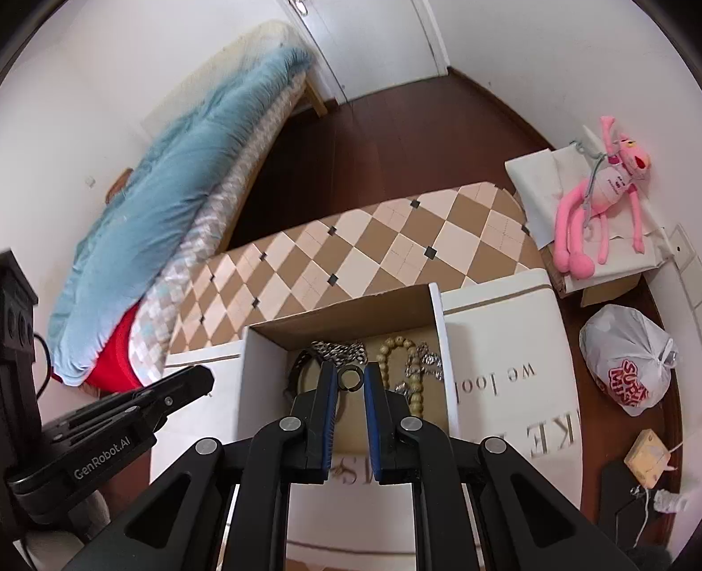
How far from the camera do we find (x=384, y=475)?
6.0 centimetres

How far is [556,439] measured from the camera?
0.154 meters

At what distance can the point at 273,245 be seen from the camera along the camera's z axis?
0.422 m

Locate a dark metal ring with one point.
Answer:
(351,379)

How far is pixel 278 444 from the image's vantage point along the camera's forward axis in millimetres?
64

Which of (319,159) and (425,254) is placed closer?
(425,254)

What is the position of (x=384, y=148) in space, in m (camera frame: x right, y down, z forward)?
(0.173, -0.703, 1.277)

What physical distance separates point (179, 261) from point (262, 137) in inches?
25.34

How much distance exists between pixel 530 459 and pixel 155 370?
58.4 centimetres

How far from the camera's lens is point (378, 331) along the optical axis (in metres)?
0.262

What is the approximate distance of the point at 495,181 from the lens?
0.904 metres

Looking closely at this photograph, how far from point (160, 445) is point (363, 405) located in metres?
0.359

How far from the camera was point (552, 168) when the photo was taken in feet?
1.826

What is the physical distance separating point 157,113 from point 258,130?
69.23 inches

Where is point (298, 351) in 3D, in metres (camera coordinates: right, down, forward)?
(-0.058, 0.073, 0.294)

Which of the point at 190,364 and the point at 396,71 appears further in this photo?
the point at 396,71

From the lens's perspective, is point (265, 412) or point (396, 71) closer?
point (265, 412)

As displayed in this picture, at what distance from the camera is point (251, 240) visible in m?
1.296
